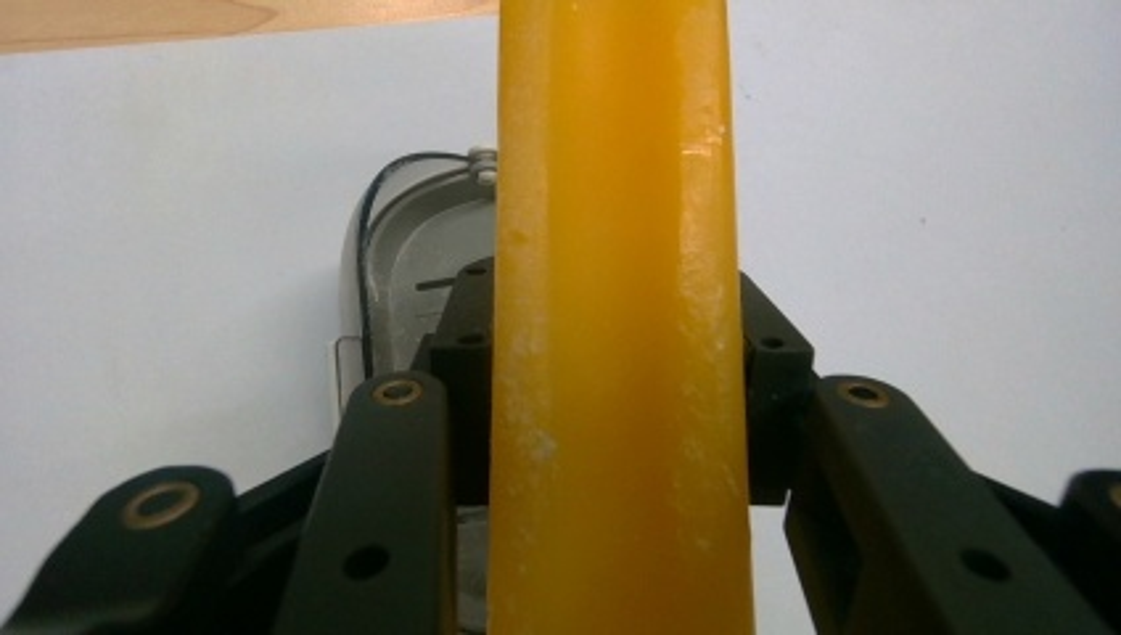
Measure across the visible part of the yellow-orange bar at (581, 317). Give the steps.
Physical span ≈ 3.1 cm
Edges: (498, 317), (736, 317)
Apparent span = 736 - 498 = 238 px
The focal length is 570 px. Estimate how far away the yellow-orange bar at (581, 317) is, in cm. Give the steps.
Distance from the camera = focal length * physical span / apparent span = 570 * 3.1 / 238 = 7.4 cm
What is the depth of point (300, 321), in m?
0.180
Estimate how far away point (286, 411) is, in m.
0.172
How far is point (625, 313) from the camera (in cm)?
7.3
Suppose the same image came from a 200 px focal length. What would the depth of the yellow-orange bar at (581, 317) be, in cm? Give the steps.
Distance from the camera = focal length * physical span / apparent span = 200 * 3.1 / 238 = 2.6 cm
